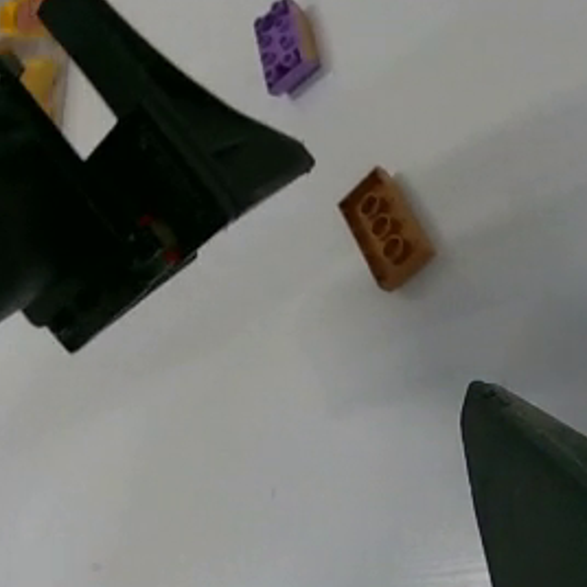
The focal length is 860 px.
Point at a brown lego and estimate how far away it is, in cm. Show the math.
Position in the image: (395, 246)
Endpoints: (358, 243), (412, 214)
Size in pixels = sqrt((412 - 358)^2 + (243 - 214)^2) = 61 px
True size ≈ 3.3 cm
Depth = focal length * true size / size in pixels = 860 * 3.3 / 61 = 46.5 cm
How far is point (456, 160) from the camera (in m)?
0.432
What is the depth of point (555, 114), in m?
0.396
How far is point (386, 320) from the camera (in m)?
0.436
